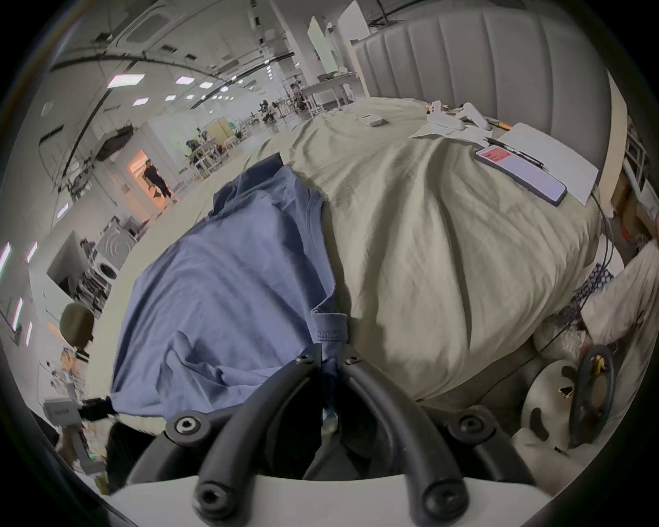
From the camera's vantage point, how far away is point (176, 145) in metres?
4.670

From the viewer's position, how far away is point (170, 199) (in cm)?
478.1

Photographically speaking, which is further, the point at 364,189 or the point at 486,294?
the point at 364,189

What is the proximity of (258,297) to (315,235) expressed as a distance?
0.095 m

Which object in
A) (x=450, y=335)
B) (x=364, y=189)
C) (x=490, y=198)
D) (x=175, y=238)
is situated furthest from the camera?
(x=175, y=238)

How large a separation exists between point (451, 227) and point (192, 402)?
324 mm

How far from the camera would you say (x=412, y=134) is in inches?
13.44

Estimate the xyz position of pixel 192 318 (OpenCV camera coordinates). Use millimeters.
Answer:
(-195, 79, 226)

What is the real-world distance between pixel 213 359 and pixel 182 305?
0.494 feet

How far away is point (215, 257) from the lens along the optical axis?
0.293m

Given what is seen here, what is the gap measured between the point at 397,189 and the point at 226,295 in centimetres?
26.3

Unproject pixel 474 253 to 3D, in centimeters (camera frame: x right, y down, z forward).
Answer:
(13.4, -1.0, 14.8)

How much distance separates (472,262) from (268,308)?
202 millimetres

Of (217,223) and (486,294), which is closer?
(486,294)

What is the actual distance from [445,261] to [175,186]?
8.126 meters

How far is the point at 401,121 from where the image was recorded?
0.409 m

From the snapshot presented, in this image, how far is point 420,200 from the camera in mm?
201

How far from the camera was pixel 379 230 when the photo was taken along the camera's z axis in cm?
20.1

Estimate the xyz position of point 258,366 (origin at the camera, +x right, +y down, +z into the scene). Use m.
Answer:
(-0.063, 0.092, 0.152)

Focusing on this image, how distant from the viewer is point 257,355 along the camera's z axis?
6.24 inches

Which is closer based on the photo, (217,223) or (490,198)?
(490,198)

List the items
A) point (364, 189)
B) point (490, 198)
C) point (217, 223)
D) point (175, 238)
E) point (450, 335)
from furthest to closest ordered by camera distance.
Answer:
point (175, 238)
point (217, 223)
point (364, 189)
point (490, 198)
point (450, 335)

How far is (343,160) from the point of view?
1.140 ft
